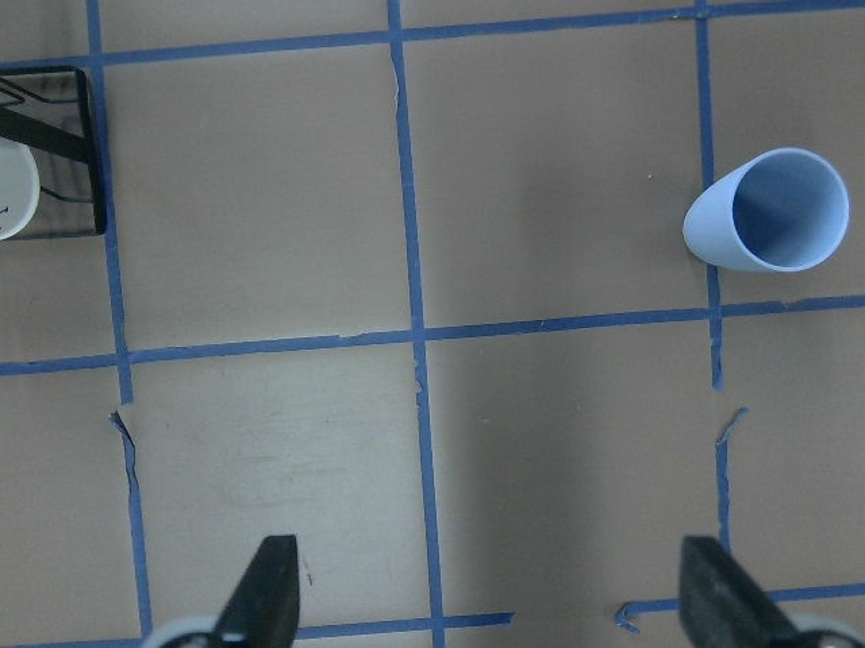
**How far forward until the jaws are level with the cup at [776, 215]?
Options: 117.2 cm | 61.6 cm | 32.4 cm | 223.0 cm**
32.4 cm

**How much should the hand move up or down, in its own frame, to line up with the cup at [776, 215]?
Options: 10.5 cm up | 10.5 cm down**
10.5 cm up

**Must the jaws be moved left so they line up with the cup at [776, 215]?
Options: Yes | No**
No

